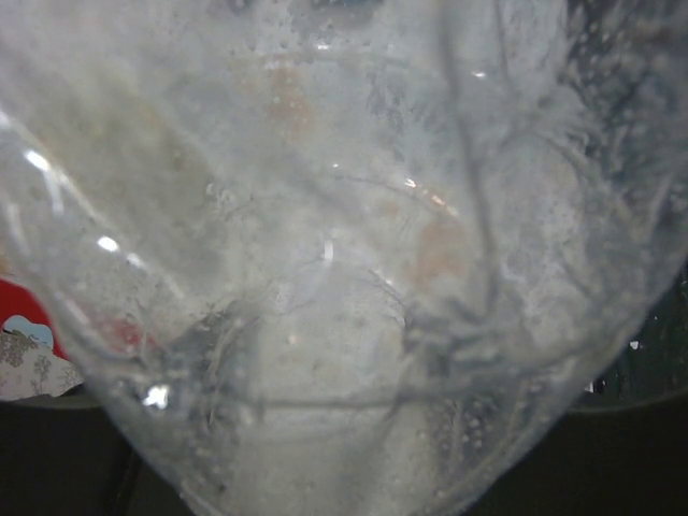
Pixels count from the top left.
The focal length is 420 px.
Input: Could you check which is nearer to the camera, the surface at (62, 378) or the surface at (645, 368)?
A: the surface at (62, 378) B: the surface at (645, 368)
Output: B
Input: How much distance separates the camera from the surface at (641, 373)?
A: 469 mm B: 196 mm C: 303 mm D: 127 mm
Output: C
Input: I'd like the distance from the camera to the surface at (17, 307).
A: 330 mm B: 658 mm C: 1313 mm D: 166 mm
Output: A
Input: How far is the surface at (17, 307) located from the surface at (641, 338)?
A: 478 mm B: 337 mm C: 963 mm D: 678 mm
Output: A
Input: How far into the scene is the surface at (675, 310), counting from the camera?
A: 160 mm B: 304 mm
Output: B
